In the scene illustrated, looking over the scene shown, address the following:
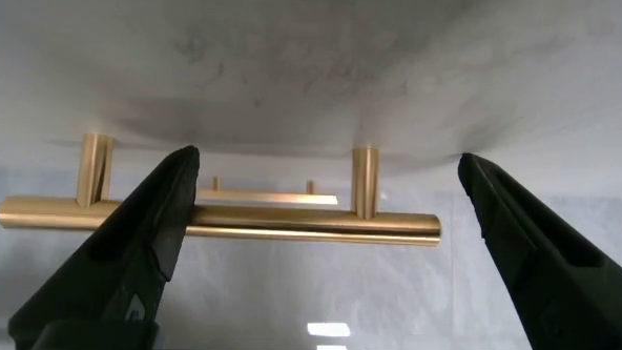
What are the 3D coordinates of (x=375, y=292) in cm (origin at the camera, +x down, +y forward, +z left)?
(17.9, 52.7, -9.8)

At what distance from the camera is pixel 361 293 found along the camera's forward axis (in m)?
0.52

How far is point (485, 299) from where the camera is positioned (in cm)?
54.6

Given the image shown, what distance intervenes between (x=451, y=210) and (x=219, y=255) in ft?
1.23

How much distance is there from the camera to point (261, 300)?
1.671 feet

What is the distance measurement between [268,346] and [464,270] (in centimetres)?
32.4

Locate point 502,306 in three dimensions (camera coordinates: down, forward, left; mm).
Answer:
(208, 547, -303)

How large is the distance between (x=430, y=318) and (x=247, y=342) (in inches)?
10.89

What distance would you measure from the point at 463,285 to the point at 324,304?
224 millimetres

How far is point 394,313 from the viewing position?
52.4 cm

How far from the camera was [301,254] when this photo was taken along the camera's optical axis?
0.52m

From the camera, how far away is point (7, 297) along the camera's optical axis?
485 millimetres

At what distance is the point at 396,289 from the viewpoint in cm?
53.1

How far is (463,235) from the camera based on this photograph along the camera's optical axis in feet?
1.83

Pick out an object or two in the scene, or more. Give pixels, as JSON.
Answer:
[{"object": "handle", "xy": [287, 226]}]
